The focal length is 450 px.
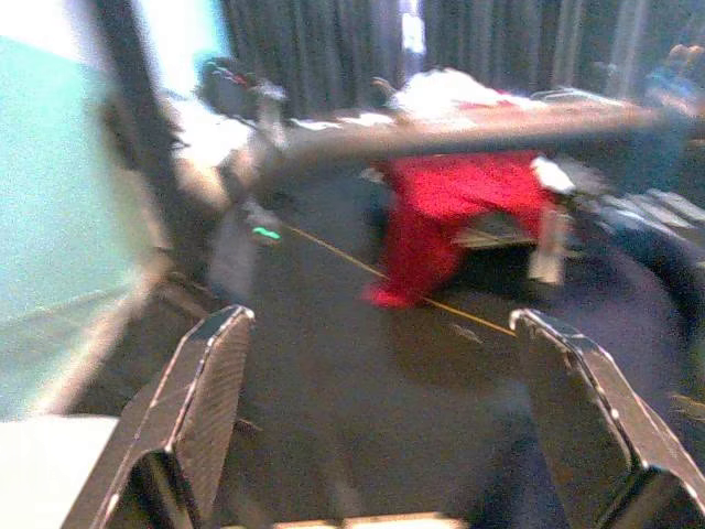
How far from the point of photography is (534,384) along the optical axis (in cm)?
9.8

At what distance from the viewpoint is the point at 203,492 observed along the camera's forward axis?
0.244ft

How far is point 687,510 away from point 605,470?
0.011m

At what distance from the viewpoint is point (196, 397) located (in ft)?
0.241

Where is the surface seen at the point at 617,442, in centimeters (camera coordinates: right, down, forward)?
(4.1, 2.8, 6.9)

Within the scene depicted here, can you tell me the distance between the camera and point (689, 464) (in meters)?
0.063

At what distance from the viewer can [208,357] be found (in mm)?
82

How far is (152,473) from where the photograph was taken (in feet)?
0.210

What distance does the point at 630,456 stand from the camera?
66 millimetres

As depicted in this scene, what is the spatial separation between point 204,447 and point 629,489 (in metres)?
0.067

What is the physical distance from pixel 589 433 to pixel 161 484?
0.226ft

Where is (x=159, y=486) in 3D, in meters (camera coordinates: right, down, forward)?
(-0.029, 0.033, 0.065)

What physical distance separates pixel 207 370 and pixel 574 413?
0.066 meters

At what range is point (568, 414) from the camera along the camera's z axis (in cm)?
8.2

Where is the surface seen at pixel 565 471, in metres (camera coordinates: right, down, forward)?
(0.039, 0.038, 0.082)

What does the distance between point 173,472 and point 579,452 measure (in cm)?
6.7

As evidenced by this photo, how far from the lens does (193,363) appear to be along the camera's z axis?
0.262 ft

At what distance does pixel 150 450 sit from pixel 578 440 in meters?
0.070
